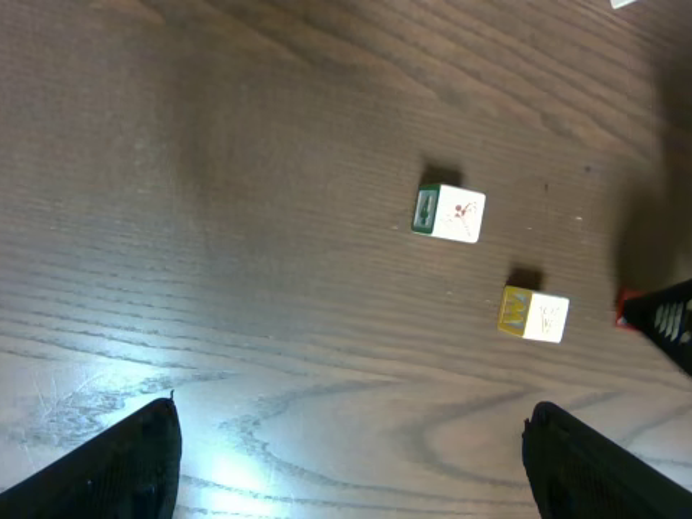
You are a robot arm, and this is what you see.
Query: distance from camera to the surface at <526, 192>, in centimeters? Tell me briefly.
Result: Relative to the camera, the surface at <526, 192> sits at a depth of 31.8 cm.
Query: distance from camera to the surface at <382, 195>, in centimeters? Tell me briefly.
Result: Relative to the camera, the surface at <382, 195> sits at a depth of 28.6 cm.
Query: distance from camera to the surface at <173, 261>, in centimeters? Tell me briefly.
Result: Relative to the camera, the surface at <173, 261> sits at a depth of 25.4 cm.
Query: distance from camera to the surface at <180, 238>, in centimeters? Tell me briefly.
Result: Relative to the camera, the surface at <180, 238> sits at a depth of 25.4 cm.
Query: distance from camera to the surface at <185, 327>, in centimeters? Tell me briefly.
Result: Relative to the camera, the surface at <185, 327> sits at a depth of 26.0 cm.
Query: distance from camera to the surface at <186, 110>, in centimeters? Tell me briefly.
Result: Relative to the camera, the surface at <186, 110> sits at a depth of 24.7 cm.
